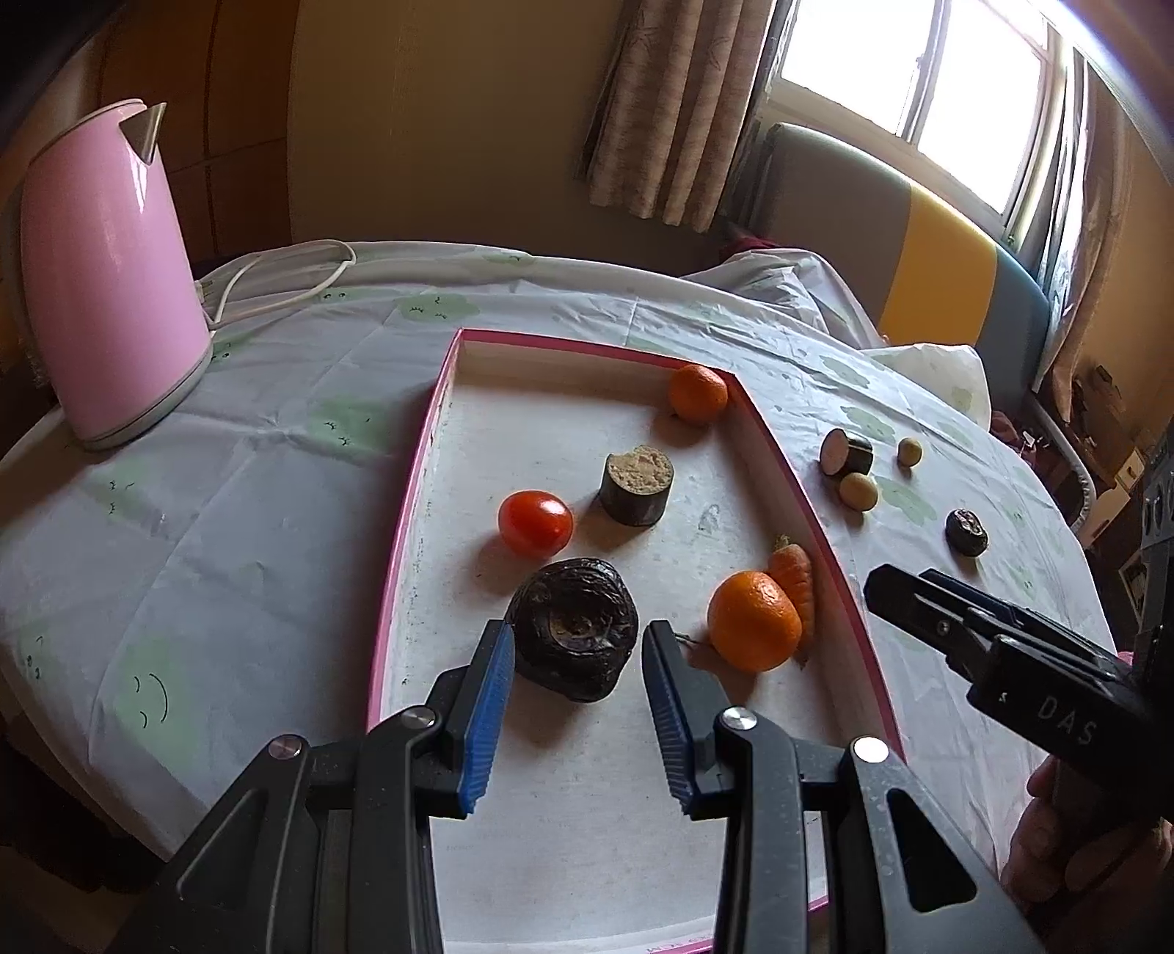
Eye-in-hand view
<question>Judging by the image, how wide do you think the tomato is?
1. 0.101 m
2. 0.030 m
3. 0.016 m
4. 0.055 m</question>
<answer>2. 0.030 m</answer>
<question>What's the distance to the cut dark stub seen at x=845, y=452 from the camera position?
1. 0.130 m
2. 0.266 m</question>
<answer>2. 0.266 m</answer>
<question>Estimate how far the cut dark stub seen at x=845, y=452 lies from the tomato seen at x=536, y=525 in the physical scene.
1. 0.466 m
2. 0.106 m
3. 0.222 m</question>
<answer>3. 0.222 m</answer>
